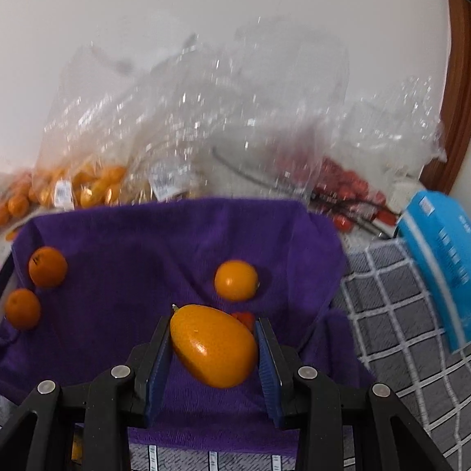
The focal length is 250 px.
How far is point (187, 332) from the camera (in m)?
0.10
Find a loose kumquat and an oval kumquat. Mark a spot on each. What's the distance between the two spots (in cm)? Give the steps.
Loose kumquat: pixel (235, 280), depth ~ 18.8 cm
Oval kumquat: pixel (213, 345), depth ~ 9.3 cm
Difference across the image ~ 2.4 cm
Depth difference = 18.8 - 9.3 = 9.5 cm
Straight-line distance = sqrt(difference across the image**2 + depth difference**2) = sqrt(2.4**2 + 9.5**2) = 9.8 cm
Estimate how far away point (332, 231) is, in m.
0.21
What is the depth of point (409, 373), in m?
0.14
